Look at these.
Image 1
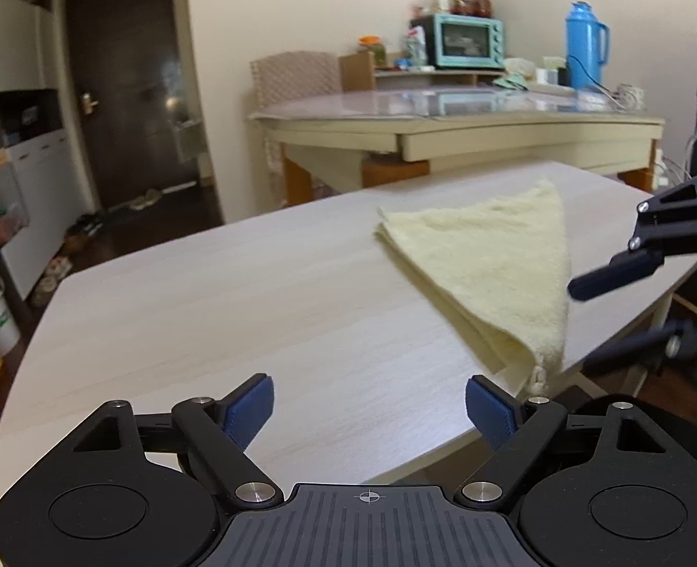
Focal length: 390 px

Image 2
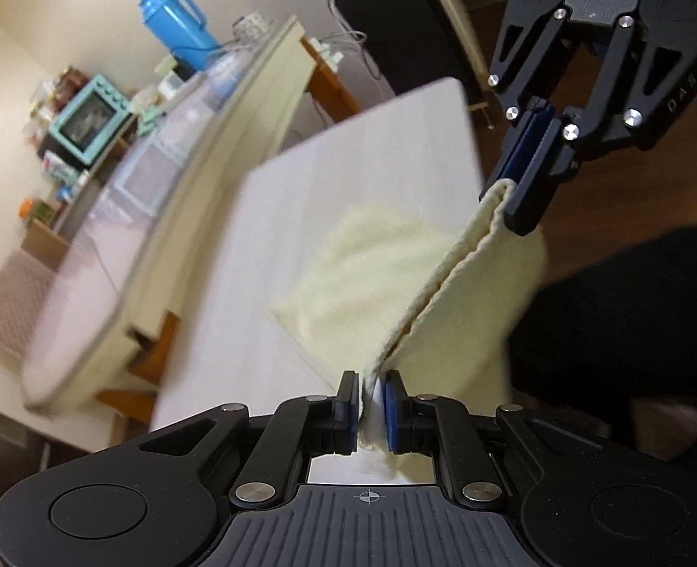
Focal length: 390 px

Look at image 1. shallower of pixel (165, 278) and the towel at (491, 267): The towel at (491, 267)
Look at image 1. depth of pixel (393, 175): 54.8 cm
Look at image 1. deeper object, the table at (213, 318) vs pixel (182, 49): Pixel (182, 49)
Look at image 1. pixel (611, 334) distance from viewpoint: 21.3 cm
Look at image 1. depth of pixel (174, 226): 230.2 cm
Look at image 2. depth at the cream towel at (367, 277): 30.2 cm
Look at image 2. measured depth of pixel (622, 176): 90.1 cm
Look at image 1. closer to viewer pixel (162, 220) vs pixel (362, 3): Pixel (362, 3)
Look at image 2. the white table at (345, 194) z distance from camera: 38.4 cm
